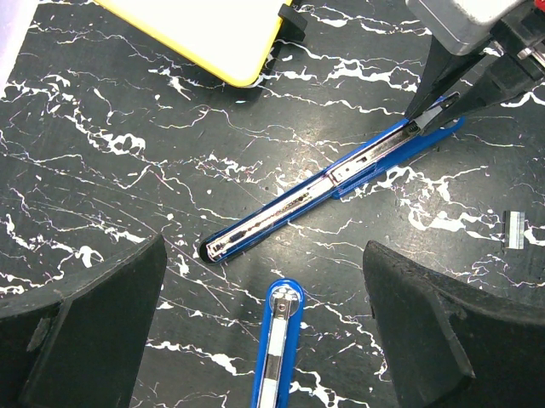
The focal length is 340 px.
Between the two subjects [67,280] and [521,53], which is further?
[521,53]

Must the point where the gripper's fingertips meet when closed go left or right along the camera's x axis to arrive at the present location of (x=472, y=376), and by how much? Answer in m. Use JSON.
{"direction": "right", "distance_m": 0.045}

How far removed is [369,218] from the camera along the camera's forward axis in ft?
1.06

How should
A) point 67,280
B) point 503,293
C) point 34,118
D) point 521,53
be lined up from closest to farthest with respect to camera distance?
1. point 67,280
2. point 521,53
3. point 503,293
4. point 34,118

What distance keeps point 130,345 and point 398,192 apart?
28.2 cm

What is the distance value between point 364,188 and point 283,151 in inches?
3.51

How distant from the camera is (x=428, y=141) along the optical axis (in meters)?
0.32

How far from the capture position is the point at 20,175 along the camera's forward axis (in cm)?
38.0

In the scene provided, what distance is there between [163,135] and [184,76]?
0.235 ft

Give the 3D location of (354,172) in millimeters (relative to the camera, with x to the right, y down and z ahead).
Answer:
(81, -30, 305)

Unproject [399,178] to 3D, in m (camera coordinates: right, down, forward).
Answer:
(0.131, -0.027, 0.326)

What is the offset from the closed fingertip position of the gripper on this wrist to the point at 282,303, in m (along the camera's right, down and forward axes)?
(0.017, 0.070, 0.158)

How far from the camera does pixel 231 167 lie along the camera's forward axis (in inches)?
13.76

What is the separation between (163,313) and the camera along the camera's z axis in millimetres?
336

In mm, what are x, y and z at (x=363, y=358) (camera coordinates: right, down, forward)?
(90, 141, 307)

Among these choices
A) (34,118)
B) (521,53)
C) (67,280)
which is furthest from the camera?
(34,118)

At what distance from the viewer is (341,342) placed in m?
0.31

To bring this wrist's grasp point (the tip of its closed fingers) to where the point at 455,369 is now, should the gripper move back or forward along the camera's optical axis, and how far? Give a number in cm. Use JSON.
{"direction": "back", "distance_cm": 7.4}

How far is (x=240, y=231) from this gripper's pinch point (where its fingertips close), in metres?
0.17

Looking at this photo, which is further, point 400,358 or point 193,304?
point 193,304

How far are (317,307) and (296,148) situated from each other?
0.522ft

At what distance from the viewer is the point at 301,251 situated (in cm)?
32.8

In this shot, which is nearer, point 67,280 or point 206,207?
point 67,280

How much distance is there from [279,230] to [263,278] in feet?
0.16

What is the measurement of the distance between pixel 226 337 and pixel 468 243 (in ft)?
0.81

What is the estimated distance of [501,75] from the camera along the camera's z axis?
0.598 feet

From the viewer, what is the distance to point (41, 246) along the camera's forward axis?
0.36 m
